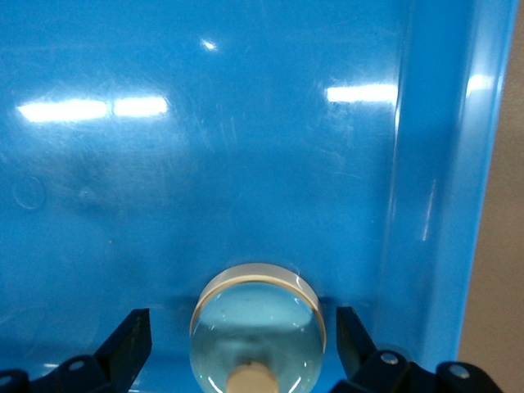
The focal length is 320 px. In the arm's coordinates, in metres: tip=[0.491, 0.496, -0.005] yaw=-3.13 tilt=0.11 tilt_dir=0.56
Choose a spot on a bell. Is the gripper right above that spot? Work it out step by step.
Bell: at (257, 328)
Going straight down, the gripper lands at: (242, 313)
Offset right in the image ≈ 0.011 m
Offset up in the image ≈ 0.015 m, ignoring height (the point only appears below the landing spot because of the viewpoint)
Image right, in the arm's axes = (cos(yaw), sin(yaw)) = (cos(-3.13), sin(-3.13)) = (-1.000, -0.012)
Image up, in the arm's axes = (-sin(yaw), cos(yaw)) = (0.012, -1.000)
Move = offset right × image right + offset up × image up = 0.011 × (-1.000, -0.012) + 0.015 × (0.012, -1.000) = (-0.011, -0.015) m
New position = tip + move = (0.491, 0.496) + (-0.011, -0.015) = (0.480, 0.481) m
Length of the move = √((-0.011)² + (-0.015)²) = 0.019 m
Lined up (within 0.02 m)? 0.019 < 0.02, so yes
